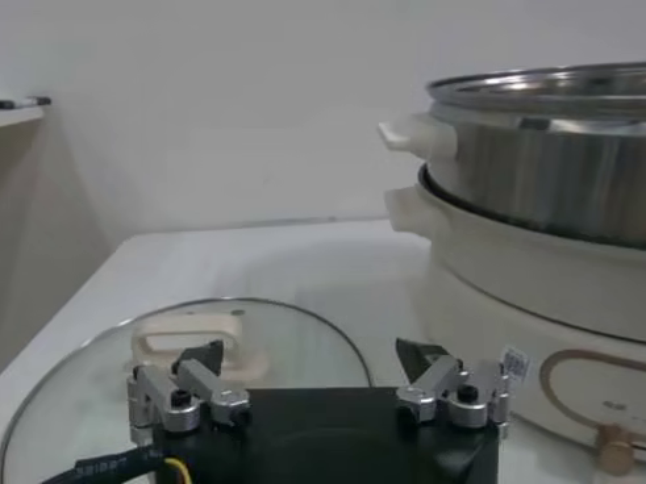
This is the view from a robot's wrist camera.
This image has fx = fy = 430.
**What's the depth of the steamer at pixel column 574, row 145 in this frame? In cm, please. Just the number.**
22.7

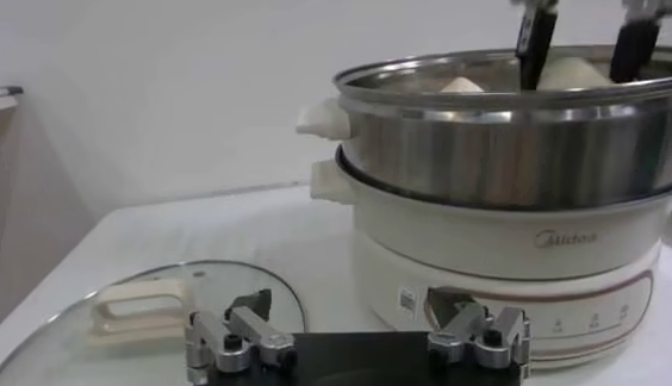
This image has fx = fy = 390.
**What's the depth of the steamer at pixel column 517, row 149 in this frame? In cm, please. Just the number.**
22.9

